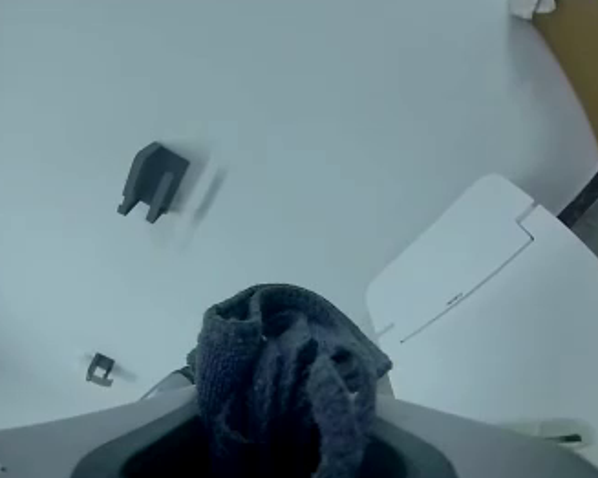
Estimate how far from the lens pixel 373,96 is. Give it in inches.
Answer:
21.6
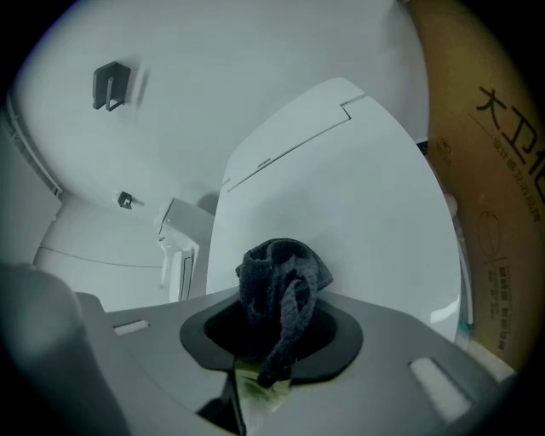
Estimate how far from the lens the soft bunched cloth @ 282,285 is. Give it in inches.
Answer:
3.0
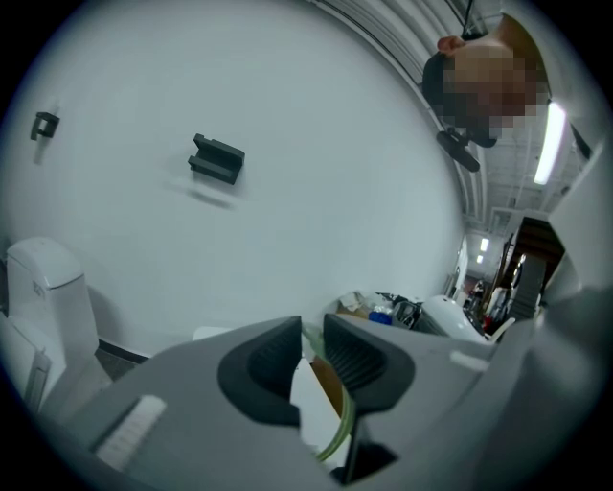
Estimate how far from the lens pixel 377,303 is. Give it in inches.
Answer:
31.2
